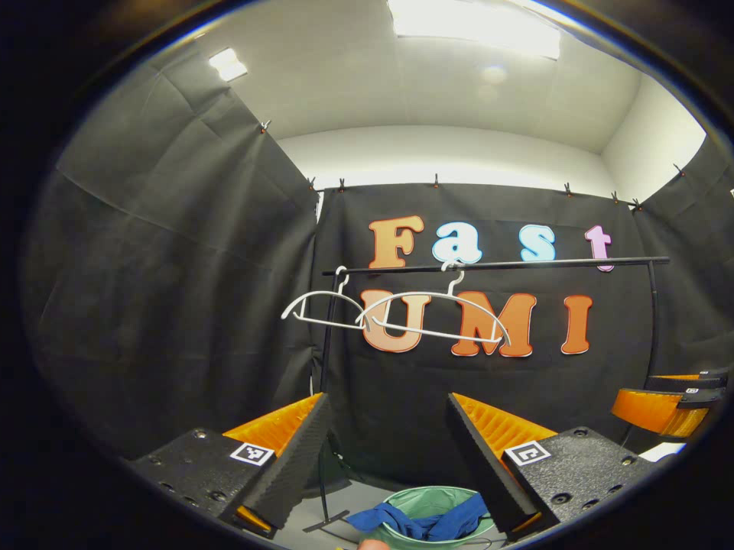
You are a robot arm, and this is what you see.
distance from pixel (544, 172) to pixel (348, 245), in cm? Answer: 161.5 cm.
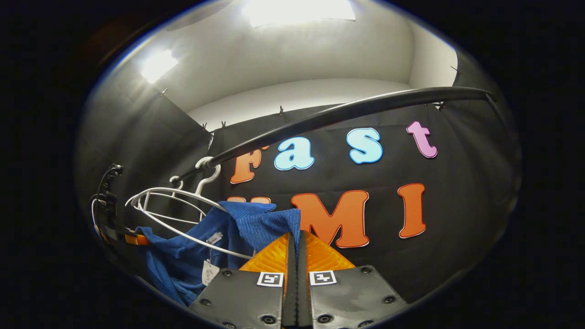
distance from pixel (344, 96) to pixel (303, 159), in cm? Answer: 93.3 cm.
